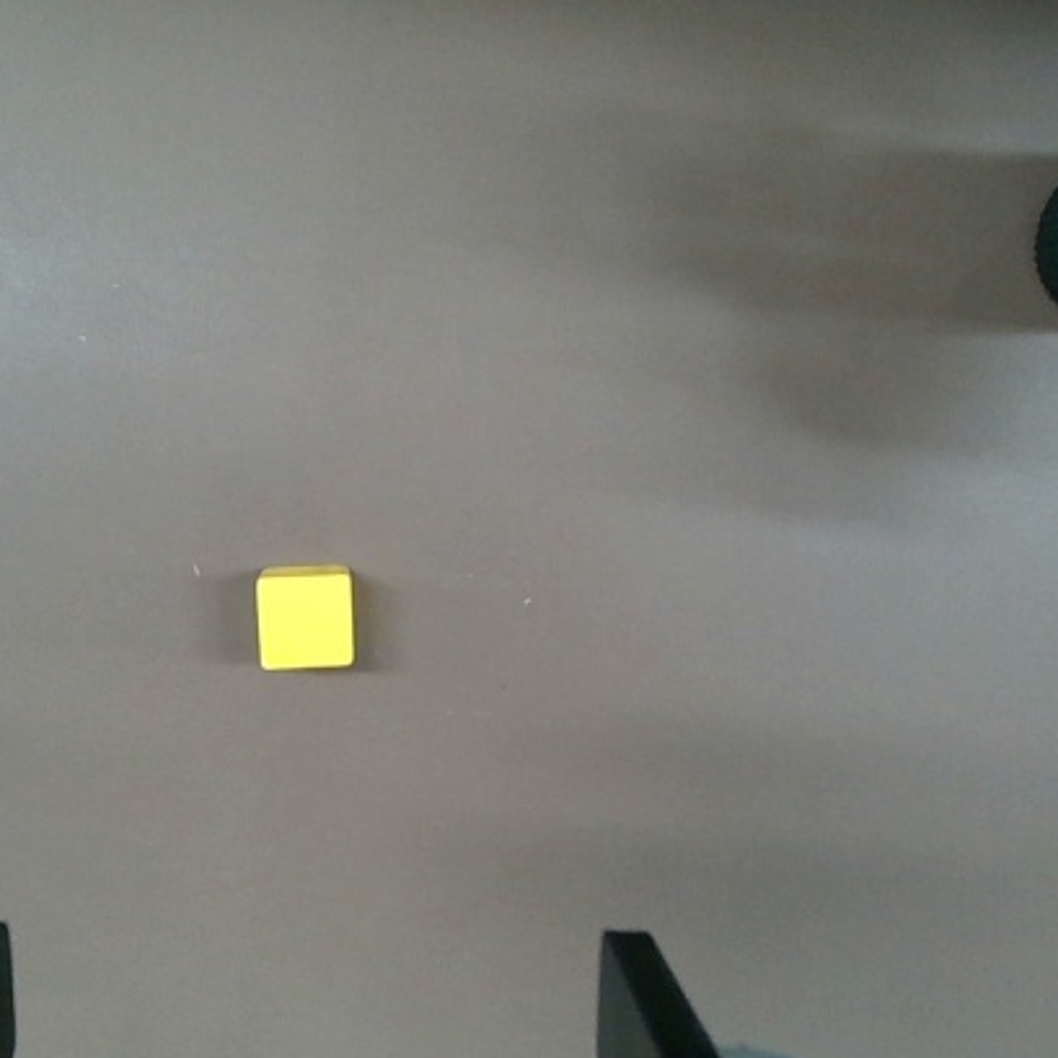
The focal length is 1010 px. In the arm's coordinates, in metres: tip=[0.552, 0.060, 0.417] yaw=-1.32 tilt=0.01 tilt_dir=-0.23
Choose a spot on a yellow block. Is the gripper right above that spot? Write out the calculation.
Yellow block: at (306, 622)
Spot straight below the gripper: (349, 632)
Gap right in the picture ≈ -0.023 m
Gap up in the picture ≈ 0.007 m
Picture right, in the arm's axes = (cos(yaw), sin(yaw)) = (cos(-1.32), sin(-1.32)) = (0.248, -0.969)
Picture up, in the arm's axes = (-sin(yaw), cos(yaw)) = (0.969, 0.248)
Move = gap right × picture right + gap up × picture up = -0.023 × (0.248, -0.969) + 0.007 × (0.969, 0.248) = (0.001, 0.024) m
New position = tip + move = (0.552, 0.060) + (0.001, 0.024) = (0.553, 0.084) m
Length of the move = √(0.001² + 0.024²) = 0.024 m
Lined up (within 0.02 m)? 0.024 ≥ 0.02, so no
